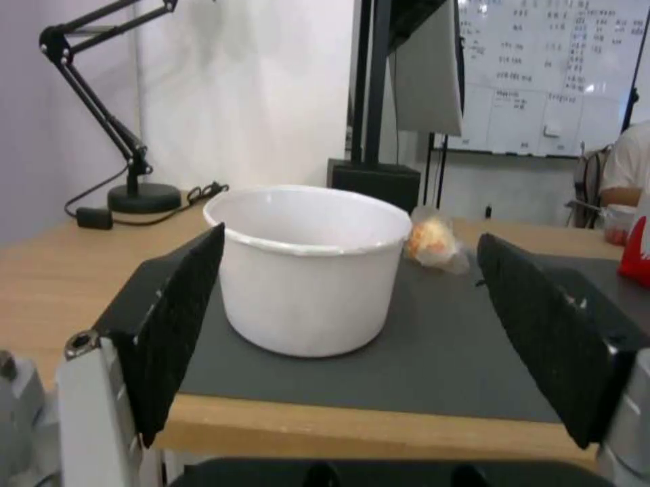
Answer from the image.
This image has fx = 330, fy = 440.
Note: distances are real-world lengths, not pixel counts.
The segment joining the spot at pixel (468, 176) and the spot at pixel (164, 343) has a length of eleven feet.
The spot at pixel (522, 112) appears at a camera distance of nine feet.
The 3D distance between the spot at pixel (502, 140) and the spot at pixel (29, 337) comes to ten feet.
